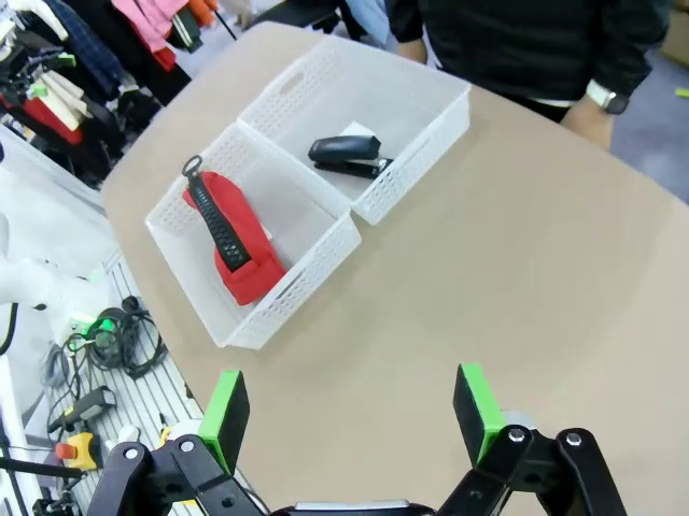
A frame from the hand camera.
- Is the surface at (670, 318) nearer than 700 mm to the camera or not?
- Yes.
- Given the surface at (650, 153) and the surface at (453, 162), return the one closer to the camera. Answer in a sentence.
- It's the surface at (453, 162).
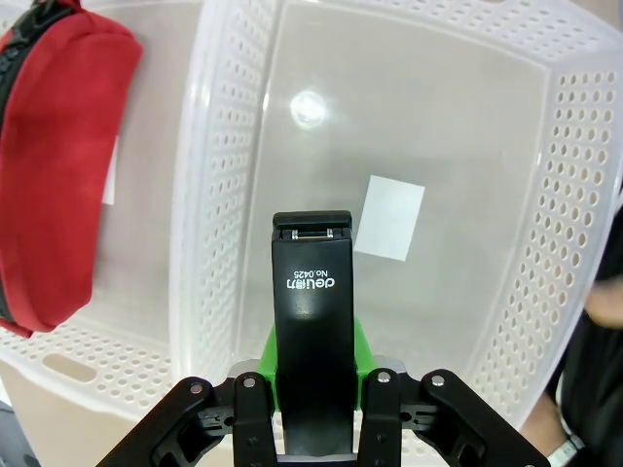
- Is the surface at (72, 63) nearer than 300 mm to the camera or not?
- Yes.
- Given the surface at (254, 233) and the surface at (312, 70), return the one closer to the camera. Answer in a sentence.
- It's the surface at (312, 70).
